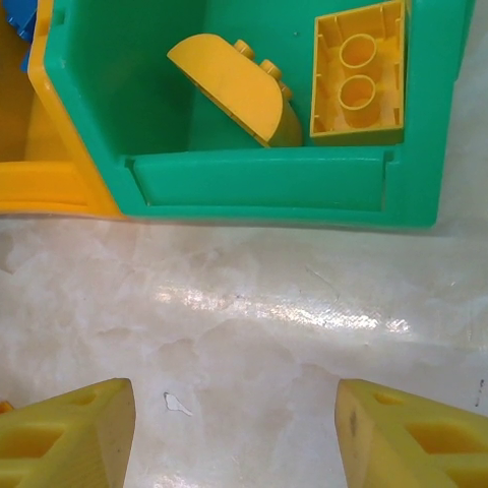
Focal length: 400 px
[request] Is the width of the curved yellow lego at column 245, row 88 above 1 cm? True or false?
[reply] true
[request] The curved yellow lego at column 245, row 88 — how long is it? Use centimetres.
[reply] approximately 6.0 cm
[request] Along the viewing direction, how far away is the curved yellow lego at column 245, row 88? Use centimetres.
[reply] approximately 14.9 cm
